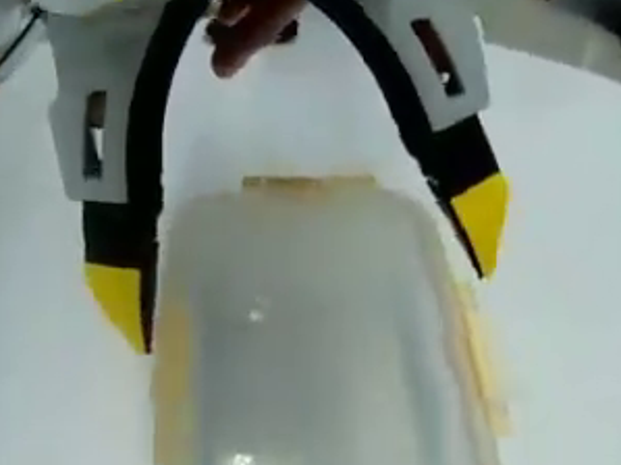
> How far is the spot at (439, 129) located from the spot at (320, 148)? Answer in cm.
It's about 22.0 centimetres.
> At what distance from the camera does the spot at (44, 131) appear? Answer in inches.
The camera is 13.6 inches from the spot at (44, 131).
